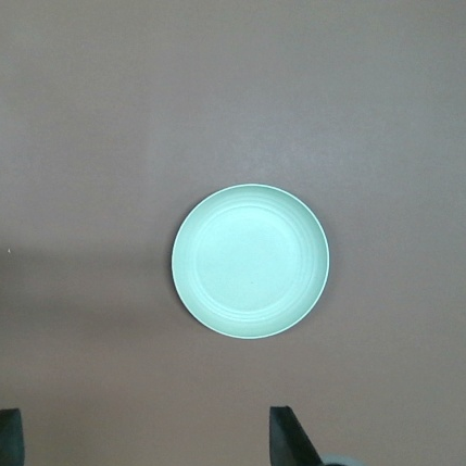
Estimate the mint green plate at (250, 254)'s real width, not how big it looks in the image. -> 22.6 centimetres.
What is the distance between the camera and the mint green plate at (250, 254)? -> 62.1 centimetres.
